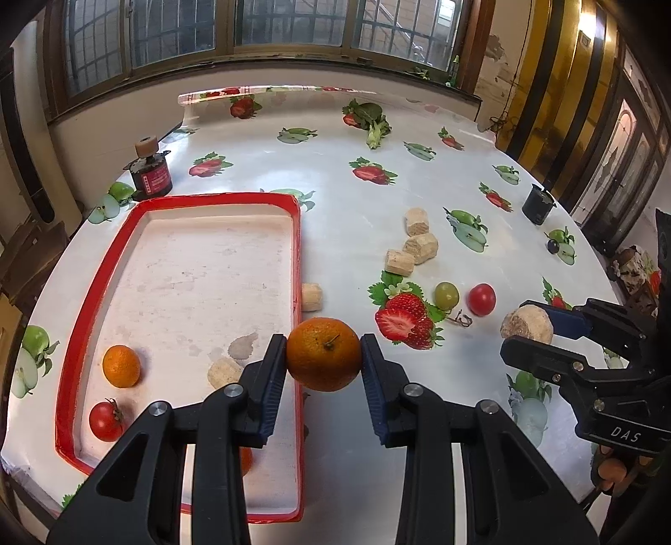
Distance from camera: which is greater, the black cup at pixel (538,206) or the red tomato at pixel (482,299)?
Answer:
the black cup
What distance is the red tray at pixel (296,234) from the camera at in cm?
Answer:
24.7 centimetres
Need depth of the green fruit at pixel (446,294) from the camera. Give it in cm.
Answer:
22.6 centimetres
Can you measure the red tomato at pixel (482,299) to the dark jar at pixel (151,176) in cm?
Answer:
43.2 centimetres
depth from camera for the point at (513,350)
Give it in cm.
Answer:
11.0 centimetres
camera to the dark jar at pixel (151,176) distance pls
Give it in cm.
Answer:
28.2 centimetres
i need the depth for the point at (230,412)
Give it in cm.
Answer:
6.8 centimetres
